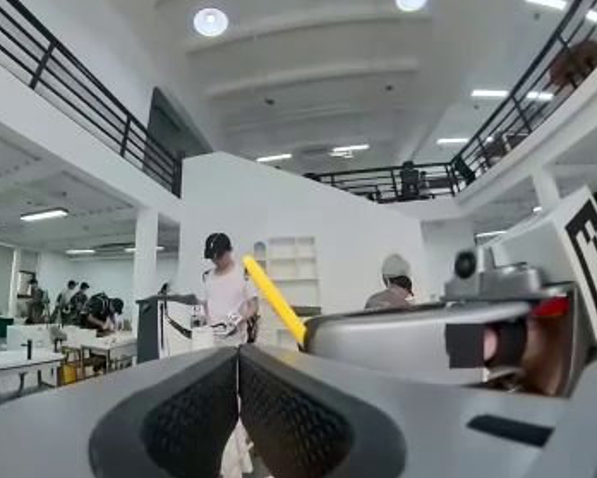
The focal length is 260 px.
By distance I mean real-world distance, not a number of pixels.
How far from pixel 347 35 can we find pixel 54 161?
5.393 metres

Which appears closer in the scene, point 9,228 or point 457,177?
point 9,228

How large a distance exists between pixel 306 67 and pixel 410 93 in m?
2.682

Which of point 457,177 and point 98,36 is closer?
point 98,36

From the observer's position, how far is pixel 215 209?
388.7 cm

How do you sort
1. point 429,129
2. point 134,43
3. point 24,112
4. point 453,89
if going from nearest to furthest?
point 24,112 → point 134,43 → point 453,89 → point 429,129

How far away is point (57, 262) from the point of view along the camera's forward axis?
168.39 inches

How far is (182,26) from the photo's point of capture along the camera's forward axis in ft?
11.514

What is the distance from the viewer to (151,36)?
314.8 cm

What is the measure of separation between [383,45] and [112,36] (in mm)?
5015

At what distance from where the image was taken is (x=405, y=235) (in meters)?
3.849

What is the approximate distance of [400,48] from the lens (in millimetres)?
4705

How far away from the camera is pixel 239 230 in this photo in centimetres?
377.7

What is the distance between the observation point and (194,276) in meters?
3.620

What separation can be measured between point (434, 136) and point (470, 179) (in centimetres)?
226.9

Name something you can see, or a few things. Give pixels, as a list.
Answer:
- knife (273,298)

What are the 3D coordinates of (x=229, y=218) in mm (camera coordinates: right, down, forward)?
(-1056, -317, 3839)

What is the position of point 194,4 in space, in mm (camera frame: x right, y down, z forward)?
(-1547, -4048, 3186)
